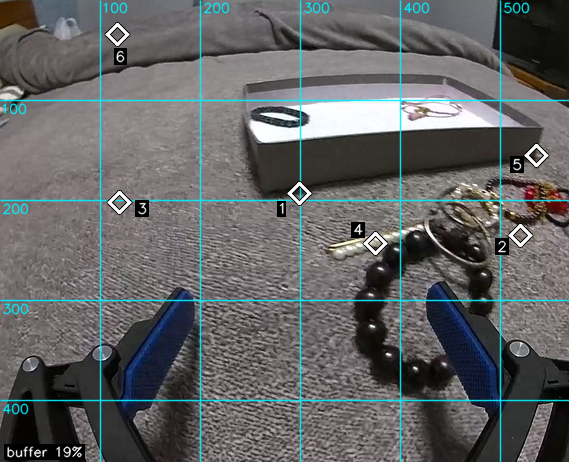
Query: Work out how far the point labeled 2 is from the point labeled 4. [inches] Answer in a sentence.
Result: The 3D distance between the point labeled 2 and the point labeled 4 comes to 4.6 inches.
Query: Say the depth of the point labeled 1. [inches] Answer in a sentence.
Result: The point labeled 1 lies at roughly 7.8 inches from the camera.
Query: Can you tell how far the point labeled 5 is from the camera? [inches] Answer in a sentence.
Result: The distance from the camera to the point labeled 5 is 9.0 inches.
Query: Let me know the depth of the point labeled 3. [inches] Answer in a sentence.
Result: The distance between the lens and the point labeled 3 is 8.2 inches.
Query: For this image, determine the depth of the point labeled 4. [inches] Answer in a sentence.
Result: From the viewpoint of this photo, the point labeled 4 is 6.3 inches away.
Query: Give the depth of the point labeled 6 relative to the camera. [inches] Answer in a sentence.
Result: Measured from the camera, the point labeled 6 is 30.4 inches away.
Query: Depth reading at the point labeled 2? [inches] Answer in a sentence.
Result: From the viewpoint of this photo, the point labeled 2 is 6.4 inches away.
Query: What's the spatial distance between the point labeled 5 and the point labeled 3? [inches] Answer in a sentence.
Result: The distance separating the point labeled 5 and the point labeled 3 is roughly 16.1 inches.
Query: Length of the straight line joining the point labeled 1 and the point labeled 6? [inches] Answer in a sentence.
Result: Going straight from the point labeled 1 to the point labeled 6 covers 42.5 inches.
